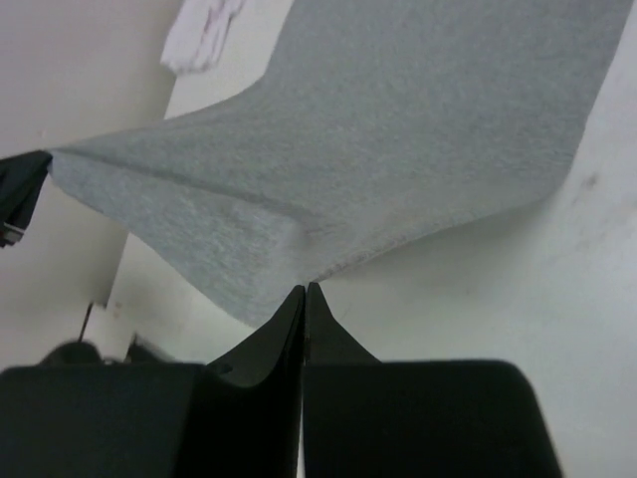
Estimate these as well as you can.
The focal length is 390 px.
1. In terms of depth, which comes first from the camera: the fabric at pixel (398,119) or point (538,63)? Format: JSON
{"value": "point (538,63)"}
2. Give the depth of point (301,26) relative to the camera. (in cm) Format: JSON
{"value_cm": 53.6}
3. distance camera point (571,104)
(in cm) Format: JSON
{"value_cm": 29.0}
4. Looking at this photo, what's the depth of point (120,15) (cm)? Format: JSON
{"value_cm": 74.9}
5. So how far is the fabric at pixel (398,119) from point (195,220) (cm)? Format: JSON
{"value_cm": 21.7}
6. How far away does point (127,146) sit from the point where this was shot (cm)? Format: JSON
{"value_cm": 39.3}
